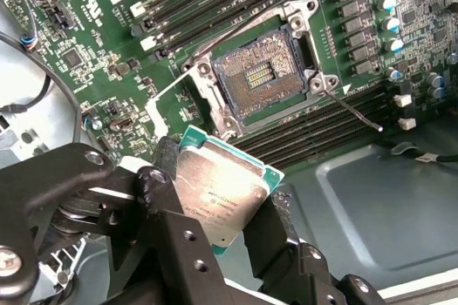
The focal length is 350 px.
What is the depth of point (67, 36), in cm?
24.9
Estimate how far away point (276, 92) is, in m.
0.26
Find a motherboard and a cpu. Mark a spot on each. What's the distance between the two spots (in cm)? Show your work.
Motherboard: at (91, 37), depth ≈ 24.9 cm
Cpu: at (225, 190), depth ≈ 14.5 cm
Difference in the image plane ≈ 14.5 cm
Depth difference = 24.9 − 14.5 = 10.4 cm
Straight-line distance = √(difference in the image plane² + depth difference²) = √(14.5² + 10.4²) = 17.8 cm
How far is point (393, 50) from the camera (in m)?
0.24
